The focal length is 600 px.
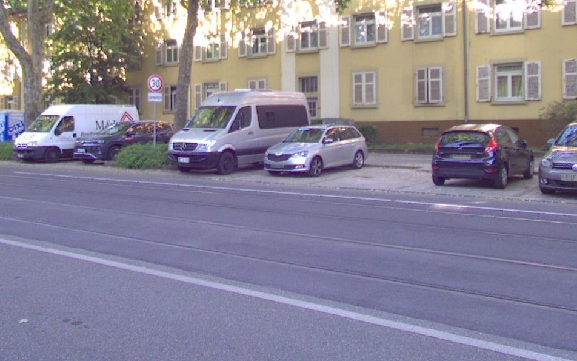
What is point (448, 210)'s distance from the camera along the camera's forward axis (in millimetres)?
10233

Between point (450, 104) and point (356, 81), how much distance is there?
4.89 metres

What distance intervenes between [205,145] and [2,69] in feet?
124

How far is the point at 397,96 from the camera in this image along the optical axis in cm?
2933

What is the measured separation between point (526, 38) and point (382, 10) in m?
6.85

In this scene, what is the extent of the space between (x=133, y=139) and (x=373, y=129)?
11411 millimetres

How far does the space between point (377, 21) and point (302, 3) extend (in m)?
4.53

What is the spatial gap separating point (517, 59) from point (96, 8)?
24.6 meters

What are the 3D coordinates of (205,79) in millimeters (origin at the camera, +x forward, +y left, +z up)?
(36158, 5079, 5931)

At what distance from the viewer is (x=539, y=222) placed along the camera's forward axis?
8.89 meters

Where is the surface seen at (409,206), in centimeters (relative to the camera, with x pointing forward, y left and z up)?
(1070, -205, -41)

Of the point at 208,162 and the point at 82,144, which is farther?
the point at 82,144

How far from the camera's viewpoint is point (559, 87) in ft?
83.4

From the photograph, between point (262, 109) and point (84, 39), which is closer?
point (262, 109)

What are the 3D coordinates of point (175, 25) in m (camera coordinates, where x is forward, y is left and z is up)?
(37.25, 7.18, 9.55)

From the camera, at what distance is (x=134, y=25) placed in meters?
39.3

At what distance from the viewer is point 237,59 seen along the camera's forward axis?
34552mm

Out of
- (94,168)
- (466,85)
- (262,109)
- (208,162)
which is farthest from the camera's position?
(466,85)

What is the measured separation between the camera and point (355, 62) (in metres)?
30.4

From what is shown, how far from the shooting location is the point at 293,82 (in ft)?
107

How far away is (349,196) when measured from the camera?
12505mm

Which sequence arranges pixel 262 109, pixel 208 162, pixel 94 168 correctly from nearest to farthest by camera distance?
pixel 208 162
pixel 262 109
pixel 94 168

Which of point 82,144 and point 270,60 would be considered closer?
point 82,144
